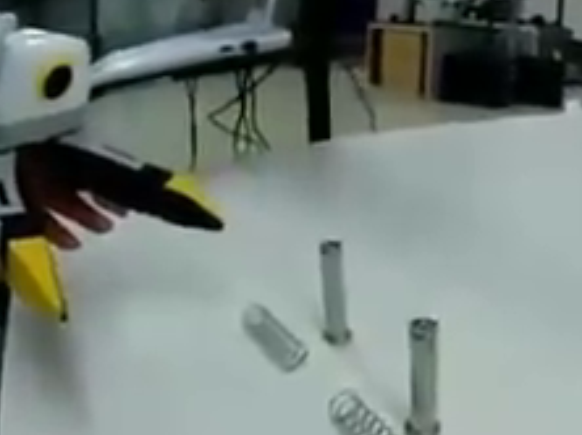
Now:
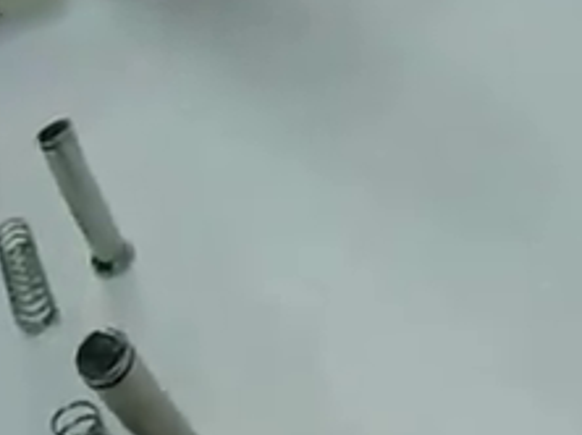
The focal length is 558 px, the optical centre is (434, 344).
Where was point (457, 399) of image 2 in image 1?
[562, 399]
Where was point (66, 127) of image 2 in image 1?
[337, 244]
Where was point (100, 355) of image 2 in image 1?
[421, 325]
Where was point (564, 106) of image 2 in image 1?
out of view
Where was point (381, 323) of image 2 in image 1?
[514, 369]
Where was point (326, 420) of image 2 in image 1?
[493, 408]
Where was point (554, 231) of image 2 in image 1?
out of view
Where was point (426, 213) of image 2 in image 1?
[526, 322]
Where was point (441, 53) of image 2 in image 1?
[515, 237]
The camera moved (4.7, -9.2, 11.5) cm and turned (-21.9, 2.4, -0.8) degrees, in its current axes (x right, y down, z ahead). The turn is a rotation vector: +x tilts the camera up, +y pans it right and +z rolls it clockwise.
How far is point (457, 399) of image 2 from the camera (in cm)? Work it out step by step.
In image 1: (562, 399)
Lens distortion: small
With the camera's turn undone = (562, 399) rotated by (21.9, -2.4, 0.8) degrees = (542, 183)
Shift in y = 183 - 399 = -216 px
Pixels from centre = 183 - 344 = -161 px
Depth = (focal length * move down - pixels from centre * move ahead) / shift = (558 * (-9.2) - (-161) * 11.5) / (-216) = (-5133.6 - (-1851.5)) / (-216) = -3282.1 / (-216) = 15.2 cm
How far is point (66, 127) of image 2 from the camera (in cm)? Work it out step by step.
In image 1: (337, 244)
Lens distortion: too large to triangulate
Estimated depth: about 12.8 cm
